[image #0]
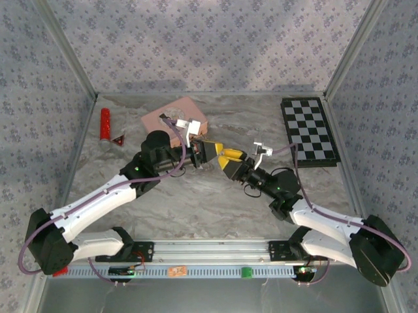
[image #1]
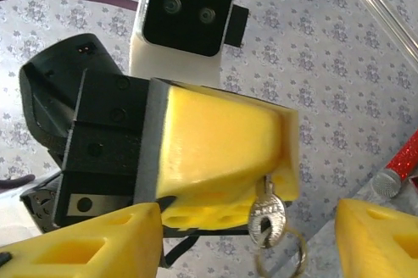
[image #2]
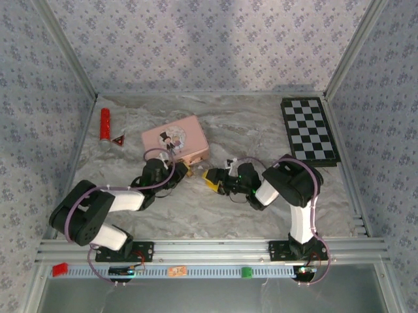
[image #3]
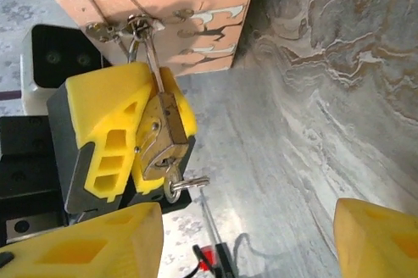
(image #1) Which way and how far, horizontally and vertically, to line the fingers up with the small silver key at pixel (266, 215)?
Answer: 0.5 cm right, 0.1 cm up.
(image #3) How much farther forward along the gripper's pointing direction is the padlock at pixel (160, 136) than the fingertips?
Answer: 4.1 cm.
